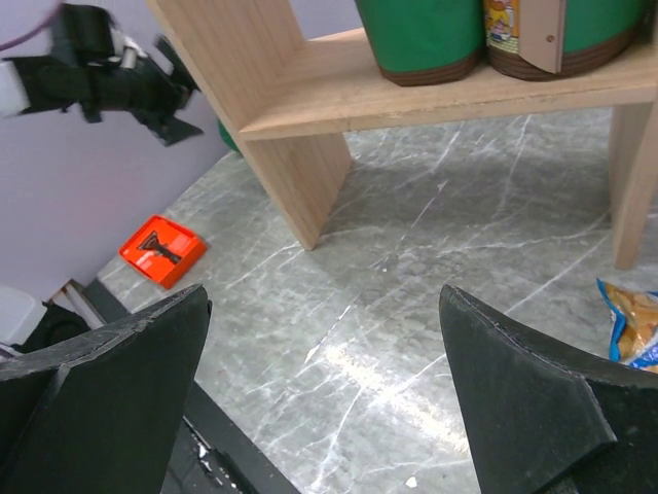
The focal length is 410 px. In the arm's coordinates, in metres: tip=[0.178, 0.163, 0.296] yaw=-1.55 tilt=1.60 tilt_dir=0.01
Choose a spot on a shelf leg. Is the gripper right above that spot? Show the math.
Shelf leg: at (633, 129)
Going straight down, the gripper lands at: (455, 475)
Error right in the picture ~ 0.219 m
Error up in the picture ~ 0.225 m
Picture right, in the arm's axes = (cos(yaw), sin(yaw)) = (cos(-1.55), sin(-1.55)) = (0.021, -1.000)
Picture up, in the arm's axes = (-sin(yaw), cos(yaw)) = (1.000, 0.021)
Move = error right * picture right + error up * picture up = 0.219 * (0.021, -1.000) + 0.225 * (1.000, 0.021) = (0.230, -0.214) m
New position = tip + move = (0.178, 0.163) + (0.230, -0.214) = (0.408, -0.051) m
Distance to move = sqrt(0.230**2 + (-0.214)**2) = 0.314 m
Lined up (within 0.02 m)? 0.314 >= 0.02, so no
